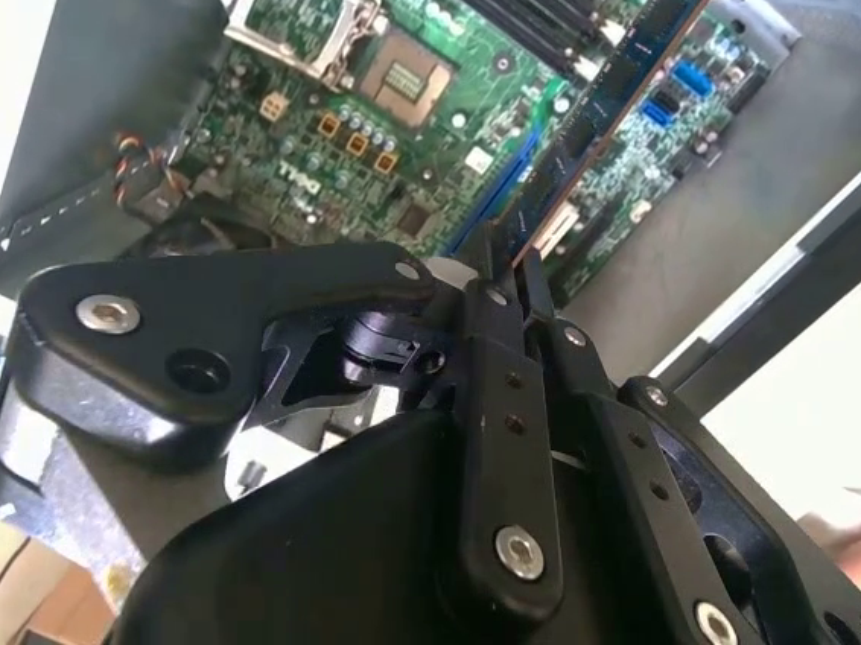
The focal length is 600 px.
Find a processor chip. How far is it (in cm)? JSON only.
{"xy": [408, 78], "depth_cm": 32.4}
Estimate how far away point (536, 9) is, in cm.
30.2
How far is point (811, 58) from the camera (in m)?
0.29
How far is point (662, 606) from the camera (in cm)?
6.2
